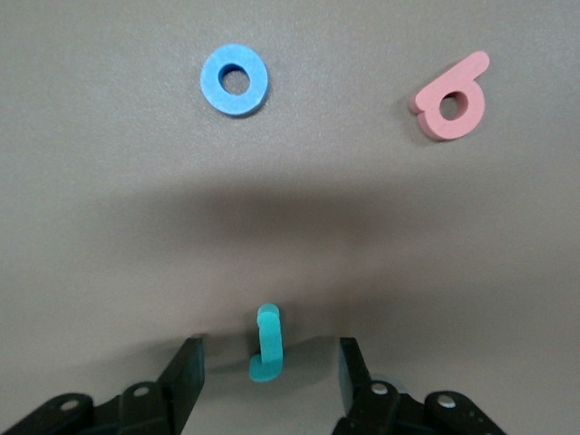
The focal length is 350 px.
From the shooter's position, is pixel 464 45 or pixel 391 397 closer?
pixel 391 397

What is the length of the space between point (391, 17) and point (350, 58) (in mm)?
22

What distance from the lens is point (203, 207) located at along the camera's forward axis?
14.4 centimetres

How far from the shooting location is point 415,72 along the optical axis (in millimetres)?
140

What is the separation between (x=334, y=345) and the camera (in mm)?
159

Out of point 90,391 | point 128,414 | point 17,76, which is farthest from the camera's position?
point 90,391

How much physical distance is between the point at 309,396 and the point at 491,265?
10.2 centimetres

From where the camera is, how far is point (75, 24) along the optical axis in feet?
0.42

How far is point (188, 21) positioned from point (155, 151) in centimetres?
5.1

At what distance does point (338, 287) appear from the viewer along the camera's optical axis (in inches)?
6.07

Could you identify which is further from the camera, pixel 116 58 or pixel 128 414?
pixel 116 58

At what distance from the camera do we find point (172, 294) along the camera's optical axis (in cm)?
15.0

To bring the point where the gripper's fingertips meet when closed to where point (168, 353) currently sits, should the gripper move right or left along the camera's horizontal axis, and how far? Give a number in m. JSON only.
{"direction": "left", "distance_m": 0.045}

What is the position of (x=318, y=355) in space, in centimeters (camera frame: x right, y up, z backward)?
(1.2, -6.1, -16.0)

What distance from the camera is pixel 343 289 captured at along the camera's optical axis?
15.5cm

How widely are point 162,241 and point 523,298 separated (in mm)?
164

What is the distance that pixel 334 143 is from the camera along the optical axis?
0.14 meters

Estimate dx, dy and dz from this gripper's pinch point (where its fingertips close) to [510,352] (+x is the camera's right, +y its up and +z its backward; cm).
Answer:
(11.4, 0.0, -0.1)

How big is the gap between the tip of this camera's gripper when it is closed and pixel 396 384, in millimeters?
61

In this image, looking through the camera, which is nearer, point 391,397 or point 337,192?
point 391,397

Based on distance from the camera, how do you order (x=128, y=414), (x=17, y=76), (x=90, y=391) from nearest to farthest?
1. (x=128, y=414)
2. (x=17, y=76)
3. (x=90, y=391)

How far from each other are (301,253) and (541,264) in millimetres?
110

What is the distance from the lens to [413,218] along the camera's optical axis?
0.495 feet

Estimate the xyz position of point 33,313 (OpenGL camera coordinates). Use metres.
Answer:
(-0.110, -0.039, -0.147)

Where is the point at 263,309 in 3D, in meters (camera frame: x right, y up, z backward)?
(-0.013, -0.037, -0.149)

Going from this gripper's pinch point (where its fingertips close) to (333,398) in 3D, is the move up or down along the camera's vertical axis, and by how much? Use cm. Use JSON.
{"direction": "down", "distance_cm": 2.0}

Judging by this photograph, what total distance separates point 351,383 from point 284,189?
7.7 centimetres
